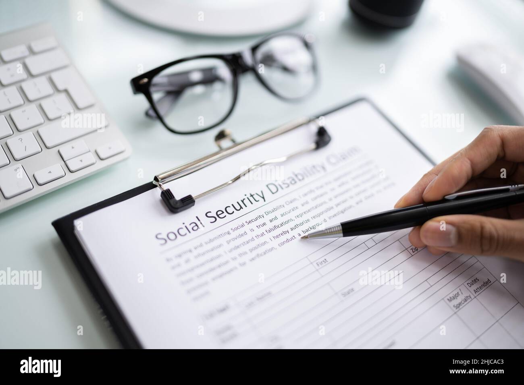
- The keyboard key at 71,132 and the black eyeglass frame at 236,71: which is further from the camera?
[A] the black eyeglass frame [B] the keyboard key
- A
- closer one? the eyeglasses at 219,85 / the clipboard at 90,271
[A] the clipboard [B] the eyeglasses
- A
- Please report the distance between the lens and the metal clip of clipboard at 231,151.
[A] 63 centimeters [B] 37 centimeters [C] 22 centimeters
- B
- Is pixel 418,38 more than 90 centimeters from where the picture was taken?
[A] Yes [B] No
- B
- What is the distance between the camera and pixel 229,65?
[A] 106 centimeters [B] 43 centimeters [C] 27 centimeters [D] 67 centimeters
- B
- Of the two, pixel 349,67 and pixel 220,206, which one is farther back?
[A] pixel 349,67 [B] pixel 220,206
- A
